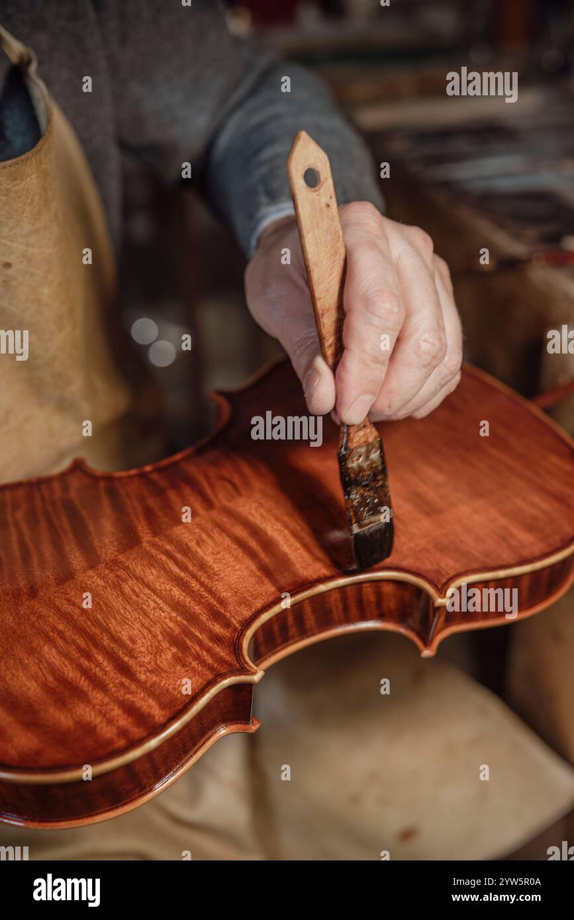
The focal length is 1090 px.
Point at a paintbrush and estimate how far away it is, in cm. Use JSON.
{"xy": [328, 322], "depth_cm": 46.1}
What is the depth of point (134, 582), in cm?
45.5
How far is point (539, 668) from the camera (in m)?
0.63
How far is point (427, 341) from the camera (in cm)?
47.4
